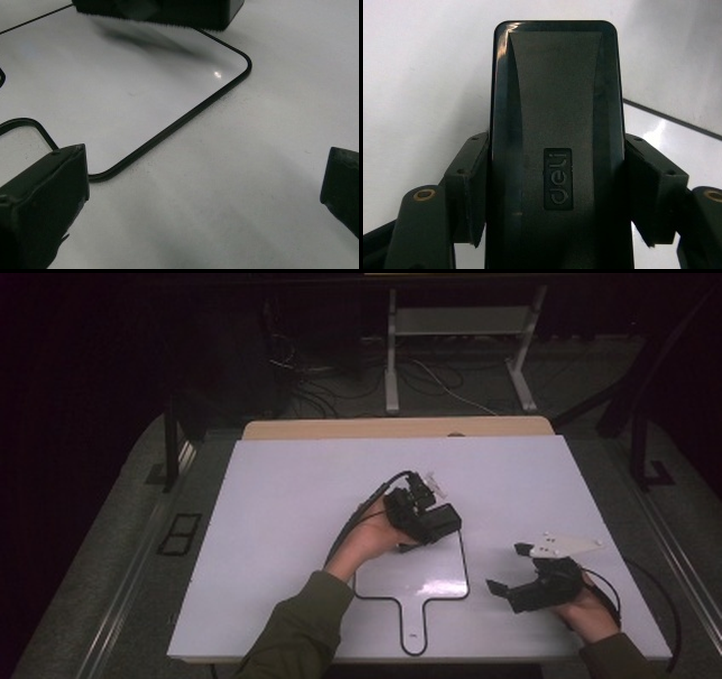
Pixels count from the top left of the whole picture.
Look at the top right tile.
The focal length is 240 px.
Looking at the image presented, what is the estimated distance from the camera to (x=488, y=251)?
7.5 centimetres

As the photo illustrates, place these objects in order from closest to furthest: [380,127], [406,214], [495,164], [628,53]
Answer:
[406,214] < [495,164] < [380,127] < [628,53]

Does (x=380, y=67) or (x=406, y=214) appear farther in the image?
(x=380, y=67)

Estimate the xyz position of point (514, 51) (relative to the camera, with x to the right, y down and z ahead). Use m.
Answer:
(-0.010, -0.029, 0.085)

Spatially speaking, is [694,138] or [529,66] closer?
[529,66]

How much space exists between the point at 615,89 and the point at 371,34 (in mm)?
189

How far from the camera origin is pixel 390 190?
14.6 cm

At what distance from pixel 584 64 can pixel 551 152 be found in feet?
0.108

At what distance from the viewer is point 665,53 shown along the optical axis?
0.184m

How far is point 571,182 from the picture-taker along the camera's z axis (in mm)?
77

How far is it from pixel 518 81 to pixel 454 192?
0.041 metres

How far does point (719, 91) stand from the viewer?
0.177 metres

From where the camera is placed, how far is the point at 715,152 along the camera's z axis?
160 millimetres

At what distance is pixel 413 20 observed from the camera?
182 millimetres

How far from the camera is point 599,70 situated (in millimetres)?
84

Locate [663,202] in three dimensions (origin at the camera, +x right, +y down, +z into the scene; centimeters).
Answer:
(3.2, 1.8, 6.5)

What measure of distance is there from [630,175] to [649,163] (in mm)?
10
